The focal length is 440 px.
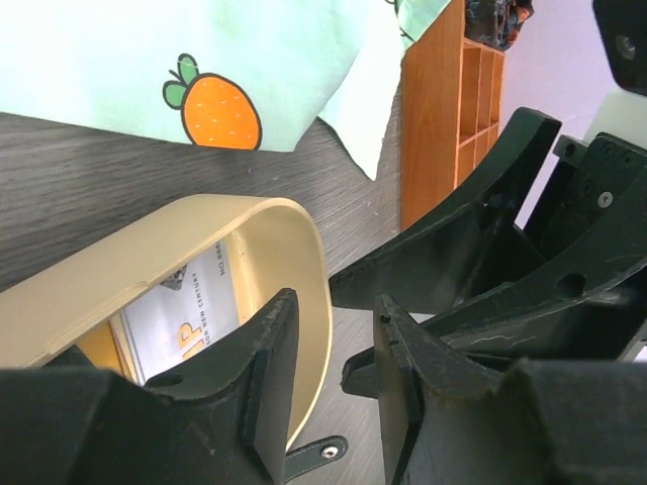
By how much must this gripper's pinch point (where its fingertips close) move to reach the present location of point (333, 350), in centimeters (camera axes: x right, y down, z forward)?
(0.4, 5.8, 16.0)

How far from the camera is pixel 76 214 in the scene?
133 millimetres

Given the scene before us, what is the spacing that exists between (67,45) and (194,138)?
0.158ft

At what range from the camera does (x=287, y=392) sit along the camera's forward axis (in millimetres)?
116

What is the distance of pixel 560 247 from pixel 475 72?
0.289m

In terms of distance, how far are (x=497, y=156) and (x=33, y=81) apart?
0.541 ft

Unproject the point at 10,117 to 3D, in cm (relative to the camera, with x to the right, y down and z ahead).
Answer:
(-8.1, -3.2, 11.5)

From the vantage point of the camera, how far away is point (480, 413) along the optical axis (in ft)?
0.140

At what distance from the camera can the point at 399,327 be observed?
104mm

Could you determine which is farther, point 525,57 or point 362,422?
point 525,57

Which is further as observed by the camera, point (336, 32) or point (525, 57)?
point (525, 57)

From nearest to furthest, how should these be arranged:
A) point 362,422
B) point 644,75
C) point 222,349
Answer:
point 222,349 < point 644,75 < point 362,422

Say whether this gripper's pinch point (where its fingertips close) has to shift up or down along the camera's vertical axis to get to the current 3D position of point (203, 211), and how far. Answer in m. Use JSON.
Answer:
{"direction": "up", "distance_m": 0.029}

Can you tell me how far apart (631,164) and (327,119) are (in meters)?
0.156

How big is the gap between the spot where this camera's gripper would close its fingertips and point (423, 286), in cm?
6.5

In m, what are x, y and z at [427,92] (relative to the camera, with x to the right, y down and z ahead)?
(0.085, -0.123, 0.354)

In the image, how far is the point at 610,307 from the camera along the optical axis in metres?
0.134

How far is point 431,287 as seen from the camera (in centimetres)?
19.9

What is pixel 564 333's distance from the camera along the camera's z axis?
0.476 ft

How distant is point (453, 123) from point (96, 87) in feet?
0.933

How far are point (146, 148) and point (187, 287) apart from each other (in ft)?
0.168

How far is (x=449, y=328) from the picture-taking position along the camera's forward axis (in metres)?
0.141

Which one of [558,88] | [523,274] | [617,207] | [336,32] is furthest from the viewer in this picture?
[558,88]

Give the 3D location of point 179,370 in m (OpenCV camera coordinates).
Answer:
(-0.026, 0.023, 0.079)

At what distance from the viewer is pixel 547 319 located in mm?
140

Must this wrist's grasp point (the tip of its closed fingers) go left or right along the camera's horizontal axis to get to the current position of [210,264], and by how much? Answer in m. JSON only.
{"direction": "left", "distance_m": 0.048}

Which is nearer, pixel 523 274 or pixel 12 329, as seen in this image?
pixel 12 329
